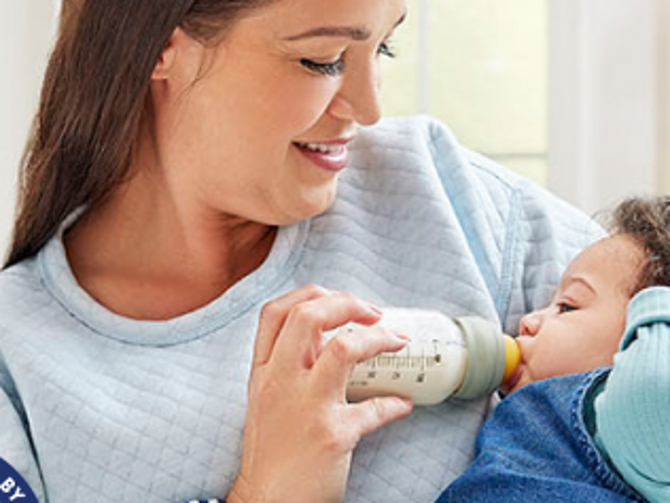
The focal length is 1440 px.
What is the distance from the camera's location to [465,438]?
86cm

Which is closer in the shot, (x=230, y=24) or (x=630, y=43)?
(x=230, y=24)

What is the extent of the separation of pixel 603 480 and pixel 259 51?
0.30 meters

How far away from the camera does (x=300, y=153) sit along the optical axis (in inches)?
32.9

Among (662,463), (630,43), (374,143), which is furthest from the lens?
(630,43)

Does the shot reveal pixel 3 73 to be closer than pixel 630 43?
Yes

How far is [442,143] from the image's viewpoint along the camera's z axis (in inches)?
38.3

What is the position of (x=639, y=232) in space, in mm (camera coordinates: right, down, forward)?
(185, -11, 883)

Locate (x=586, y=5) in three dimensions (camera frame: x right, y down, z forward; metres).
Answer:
(0.30, -0.30, 1.77)

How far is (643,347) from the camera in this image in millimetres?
739

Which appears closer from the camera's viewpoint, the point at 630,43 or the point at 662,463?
the point at 662,463

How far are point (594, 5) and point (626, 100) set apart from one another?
15cm

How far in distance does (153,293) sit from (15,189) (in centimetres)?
18

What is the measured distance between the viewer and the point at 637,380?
0.74 metres

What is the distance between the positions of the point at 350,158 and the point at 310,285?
15 cm

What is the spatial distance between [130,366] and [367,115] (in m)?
0.22

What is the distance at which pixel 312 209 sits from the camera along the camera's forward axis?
85 centimetres

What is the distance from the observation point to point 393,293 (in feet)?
2.96

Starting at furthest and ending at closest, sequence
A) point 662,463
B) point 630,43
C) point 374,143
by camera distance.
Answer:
1. point 630,43
2. point 374,143
3. point 662,463

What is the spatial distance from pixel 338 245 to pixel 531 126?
707 millimetres

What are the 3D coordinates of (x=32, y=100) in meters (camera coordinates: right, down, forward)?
(-0.21, -0.11, 1.01)

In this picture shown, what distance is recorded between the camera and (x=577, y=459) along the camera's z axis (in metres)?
0.81

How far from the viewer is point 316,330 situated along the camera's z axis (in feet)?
2.56
